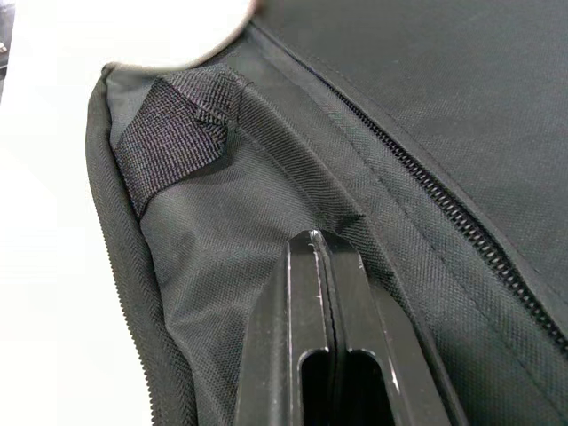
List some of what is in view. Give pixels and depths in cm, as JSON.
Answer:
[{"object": "zipper teeth", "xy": [461, 223], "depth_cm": 9.0}]

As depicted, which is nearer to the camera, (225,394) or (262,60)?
(225,394)

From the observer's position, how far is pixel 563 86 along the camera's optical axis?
114mm

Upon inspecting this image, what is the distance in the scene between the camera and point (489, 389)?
7.5cm

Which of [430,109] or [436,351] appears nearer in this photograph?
[436,351]

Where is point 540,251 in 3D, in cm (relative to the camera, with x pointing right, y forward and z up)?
(6.7, 8.9, -1.0)

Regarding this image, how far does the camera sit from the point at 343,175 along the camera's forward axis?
4.07 inches

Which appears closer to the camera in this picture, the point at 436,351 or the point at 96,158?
the point at 436,351

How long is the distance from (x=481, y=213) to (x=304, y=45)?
0.101 metres

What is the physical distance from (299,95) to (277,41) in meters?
0.039

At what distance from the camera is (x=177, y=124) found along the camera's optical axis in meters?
0.128

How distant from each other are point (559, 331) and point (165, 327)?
0.097 meters

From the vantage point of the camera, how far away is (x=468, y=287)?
0.082 meters

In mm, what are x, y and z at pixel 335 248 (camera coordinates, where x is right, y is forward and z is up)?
(12, 79, -8)

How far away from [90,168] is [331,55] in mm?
106

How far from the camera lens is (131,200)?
12.8cm

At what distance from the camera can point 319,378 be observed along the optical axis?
59 millimetres

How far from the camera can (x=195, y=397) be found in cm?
8.7
